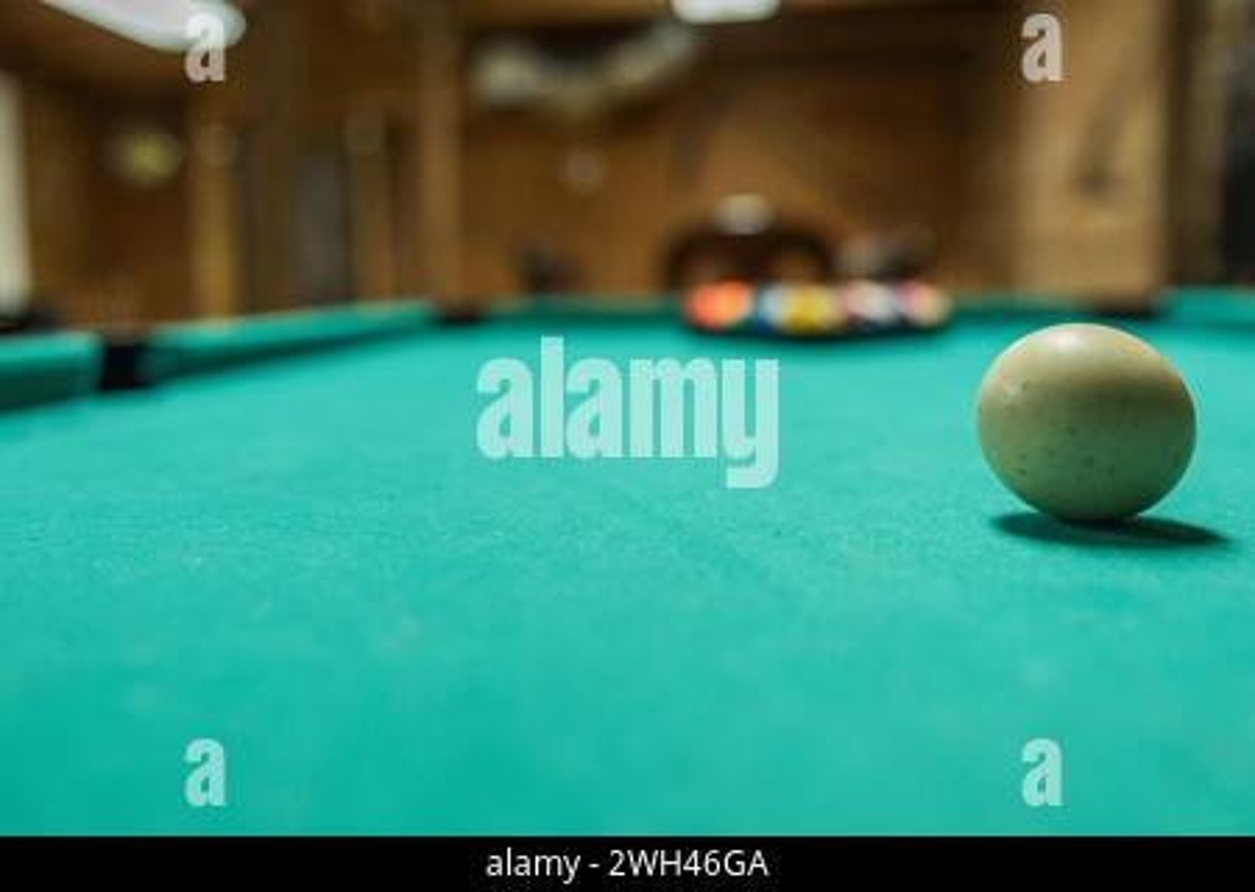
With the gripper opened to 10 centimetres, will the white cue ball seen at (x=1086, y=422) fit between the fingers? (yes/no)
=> Yes.
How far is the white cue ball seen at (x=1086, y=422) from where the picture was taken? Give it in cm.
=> In this image, the depth of the white cue ball seen at (x=1086, y=422) is roughly 45.7 centimetres.
